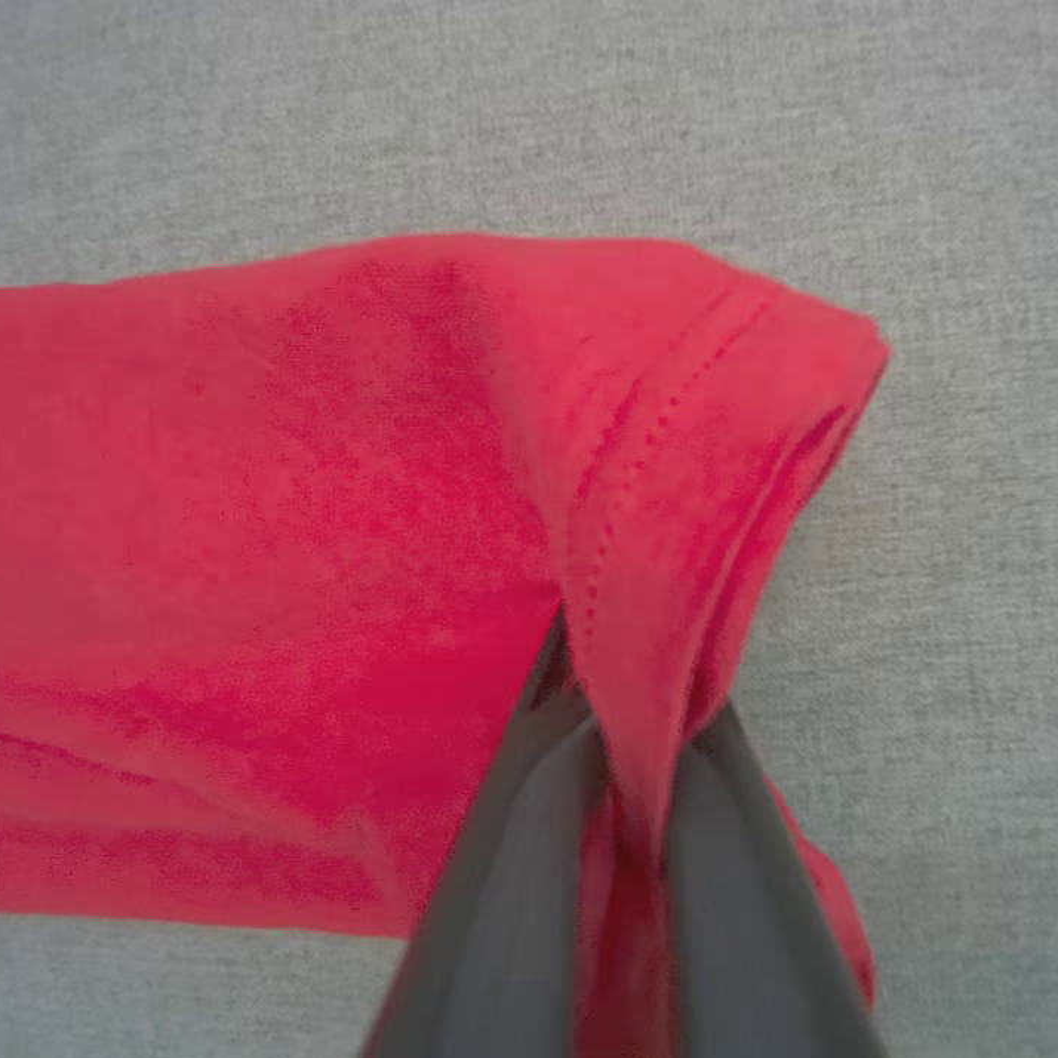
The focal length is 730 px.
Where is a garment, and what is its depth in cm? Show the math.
Location: (126, 550)
Opposite edges: (160, 917), (279, 261)
Apparent size = √((279 − 160)² + (917 − 261)²) = 667 px
Physical size ≈ 13.7 cm
Depth = focal length × physical size ÷ apparent size = 730 × 13.7 ÷ 667 = 15.0 cm
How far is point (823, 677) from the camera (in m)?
0.132
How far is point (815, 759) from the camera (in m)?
0.132
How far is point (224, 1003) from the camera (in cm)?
15.3
